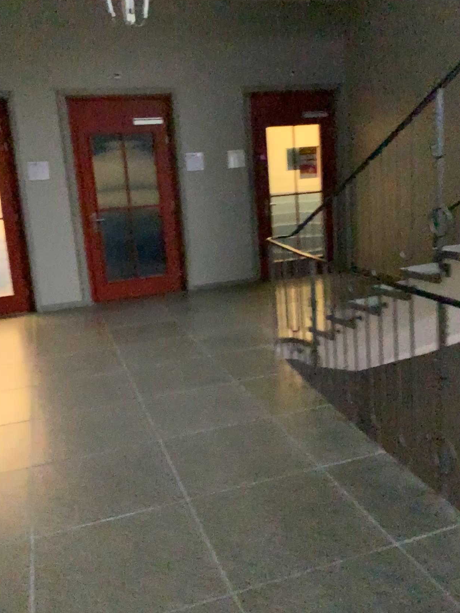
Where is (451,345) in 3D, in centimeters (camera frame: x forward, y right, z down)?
(252, 94, 16)

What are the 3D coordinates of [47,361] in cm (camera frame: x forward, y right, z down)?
(499, -151, 46)

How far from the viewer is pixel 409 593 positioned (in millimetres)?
2112

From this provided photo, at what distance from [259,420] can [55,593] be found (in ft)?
5.29

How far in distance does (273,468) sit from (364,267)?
1.76 metres

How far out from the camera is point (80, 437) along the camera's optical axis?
3.54m

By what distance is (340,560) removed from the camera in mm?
2306

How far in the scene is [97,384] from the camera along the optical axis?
4391 mm

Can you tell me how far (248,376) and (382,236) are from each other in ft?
4.53

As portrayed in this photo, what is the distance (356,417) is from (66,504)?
167 centimetres

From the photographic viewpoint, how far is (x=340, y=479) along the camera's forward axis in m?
2.88

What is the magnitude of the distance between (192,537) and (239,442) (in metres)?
0.86

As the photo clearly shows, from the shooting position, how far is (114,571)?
2342 mm

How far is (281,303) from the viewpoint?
4551 mm

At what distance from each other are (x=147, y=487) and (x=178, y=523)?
36cm

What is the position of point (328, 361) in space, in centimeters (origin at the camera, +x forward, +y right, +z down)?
(431, 72, 40)

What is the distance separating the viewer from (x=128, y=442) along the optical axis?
342 cm

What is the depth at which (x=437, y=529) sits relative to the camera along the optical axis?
2.42 metres
